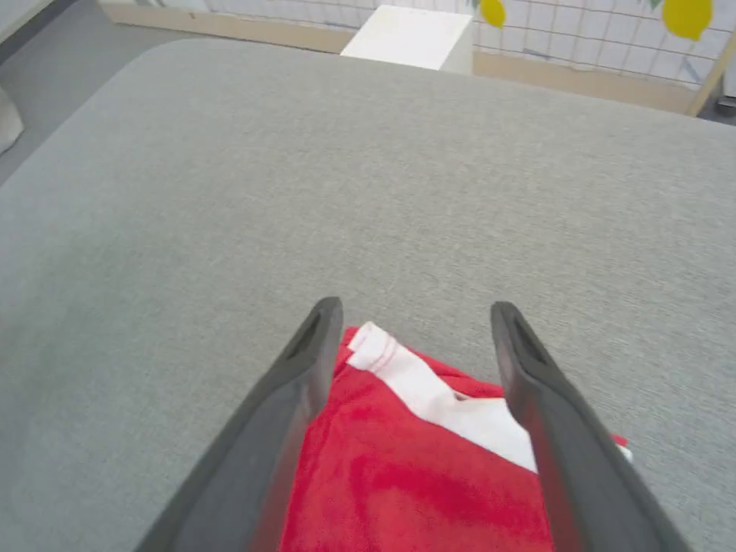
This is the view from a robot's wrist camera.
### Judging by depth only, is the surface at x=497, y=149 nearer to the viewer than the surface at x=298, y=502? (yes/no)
No.

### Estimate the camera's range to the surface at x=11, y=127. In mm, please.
Approximately 1101 millimetres.

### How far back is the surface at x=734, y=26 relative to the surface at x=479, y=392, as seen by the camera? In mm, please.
Approximately 286 millimetres.

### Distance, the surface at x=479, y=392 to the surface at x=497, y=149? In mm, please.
Approximately 181 millimetres.

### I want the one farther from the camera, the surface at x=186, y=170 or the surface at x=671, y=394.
The surface at x=186, y=170.

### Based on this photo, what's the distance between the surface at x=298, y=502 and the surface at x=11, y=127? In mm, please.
Approximately 1434 millimetres.

